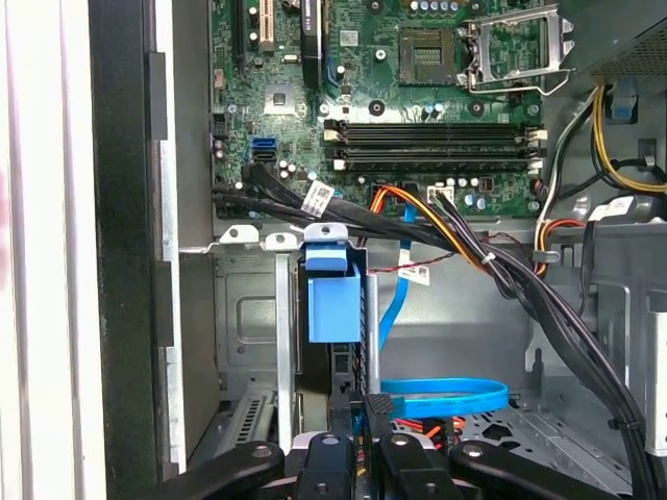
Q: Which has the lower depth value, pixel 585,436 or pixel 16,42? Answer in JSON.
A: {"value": "pixel 585,436"}
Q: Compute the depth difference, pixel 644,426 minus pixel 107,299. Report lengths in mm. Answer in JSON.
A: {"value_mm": 49}
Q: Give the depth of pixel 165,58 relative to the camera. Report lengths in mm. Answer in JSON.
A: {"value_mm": 150}
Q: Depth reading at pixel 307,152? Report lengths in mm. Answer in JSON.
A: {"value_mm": 301}
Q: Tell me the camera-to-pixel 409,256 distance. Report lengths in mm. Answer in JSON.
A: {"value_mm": 265}
